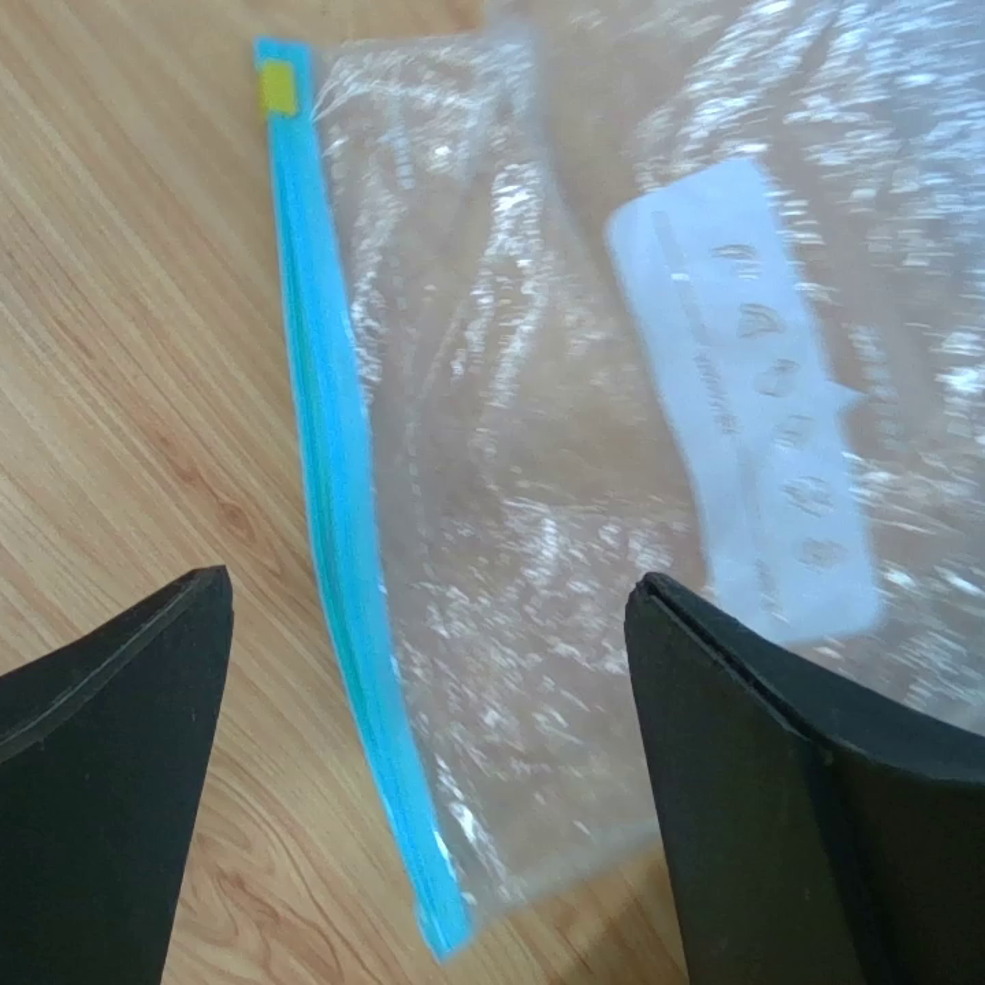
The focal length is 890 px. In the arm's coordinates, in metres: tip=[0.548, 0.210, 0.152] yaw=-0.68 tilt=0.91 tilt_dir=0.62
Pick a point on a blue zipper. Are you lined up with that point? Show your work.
Blue zipper: at (312, 282)
Spot straight below the gripper: (298, 540)
Error right in the image ≈ 0.001 m
Error up in the image ≈ 0.073 m
Image right, in the arm's axes = (cos(yaw), sin(yaw)) = (cos(-0.68), sin(-0.68)) = (0.778, -0.629)
Image up, in the arm's axes = (-sin(yaw), cos(yaw)) = (0.629, 0.778)
Move = error right × image right + error up × image up = 0.001 × (0.778, -0.629) + 0.073 × (0.629, 0.778) = (0.047, 0.056) m
Goal = tip + move = (0.548, 0.210) + (0.047, 0.056) = (0.595, 0.266) m
Distance to move = √(0.047² + 0.056²) = 0.073 m
Lined up (within 0.02 m)? 0.073 ≥ 0.02, so no
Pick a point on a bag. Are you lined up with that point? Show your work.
Bag: at (580, 316)
Spot straight below the gripper: (298, 540)
Error right in the image ≈ 0.088 m
Error up in the image ≈ 0.069 m
Image right, in the arm's axes = (cos(yaw), sin(yaw)) = (cos(-0.68), sin(-0.68)) = (0.778, -0.629)
Image up, in the arm's axes = (-sin(yaw), cos(yaw)) = (0.629, 0.778)
Move = error right × image right + error up × image up = 0.088 × (0.778, -0.629) + 0.069 × (0.629, 0.778) = (0.112, -0.002) m
Goal = tip + move = (0.548, 0.210) + (0.112, -0.002) = (0.660, 0.208) m
Distance to move = √(0.112² + (-0.002)²) = 0.112 m
Lined up (within 0.02 m)? 0.112 ≥ 0.02, so no
